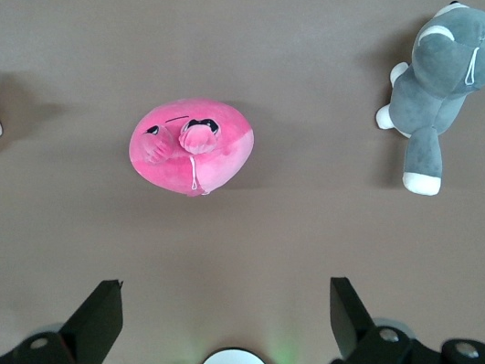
the pink toy at 191,144 lateral offset relative to the gripper (centimetres):
left by 5.8
planar fingertip move to the small plush animal at 463,47 (centimetres):
right by 28.1; up by 16.3
the small plush animal at 463,47 distance along gripper axis (centimetres):
29.3
